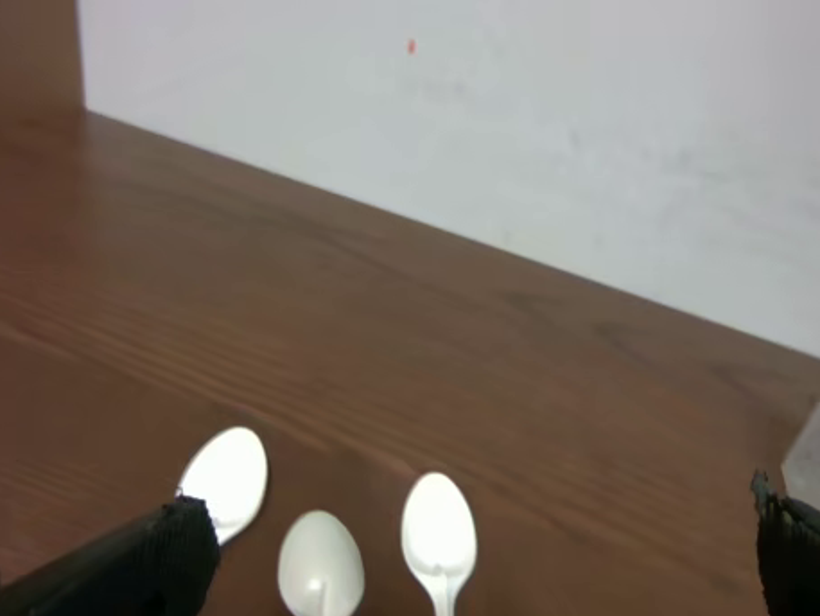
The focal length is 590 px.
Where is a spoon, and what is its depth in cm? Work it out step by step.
Pixel: (436, 532)
Opposite edges: (406, 559), (474, 559)
Span in the image = 474 − 406 = 68 px
Actual span ≈ 3.3 cm
Distance from the camera = focal length × actual span / span in the image = 590 × 3.3 / 68 = 28.6 cm
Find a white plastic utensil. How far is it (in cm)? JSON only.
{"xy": [226, 473], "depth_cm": 28.0}
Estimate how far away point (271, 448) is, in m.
0.314
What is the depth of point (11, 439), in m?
0.273
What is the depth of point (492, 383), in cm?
41.8
